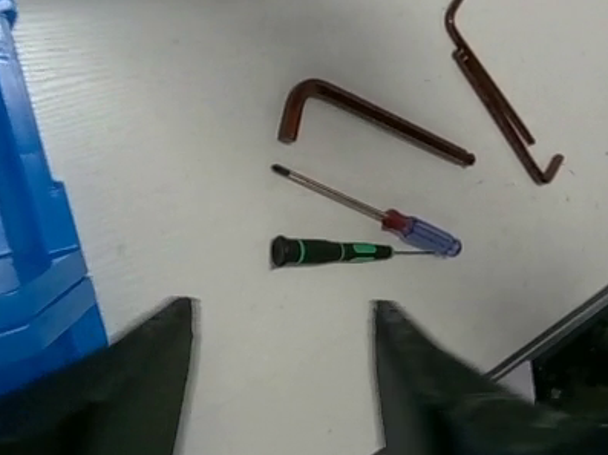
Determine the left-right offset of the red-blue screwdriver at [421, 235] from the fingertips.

9.2 cm to the right

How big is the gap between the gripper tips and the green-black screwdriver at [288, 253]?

About 22.4 cm

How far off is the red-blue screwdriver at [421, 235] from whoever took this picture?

About 44.3 cm

